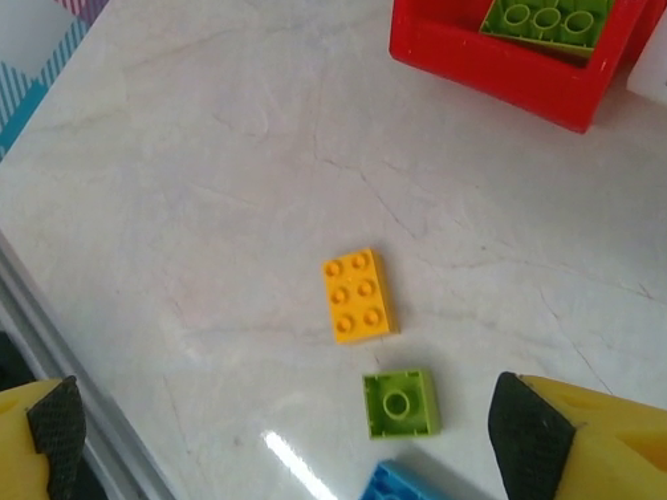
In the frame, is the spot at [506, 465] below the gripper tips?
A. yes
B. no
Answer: A
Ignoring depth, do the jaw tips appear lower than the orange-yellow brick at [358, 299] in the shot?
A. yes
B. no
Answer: A
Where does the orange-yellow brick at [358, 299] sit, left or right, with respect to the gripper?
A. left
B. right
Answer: B
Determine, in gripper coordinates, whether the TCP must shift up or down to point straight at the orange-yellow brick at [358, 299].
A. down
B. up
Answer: A
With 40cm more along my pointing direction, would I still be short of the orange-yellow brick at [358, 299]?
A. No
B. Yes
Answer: A
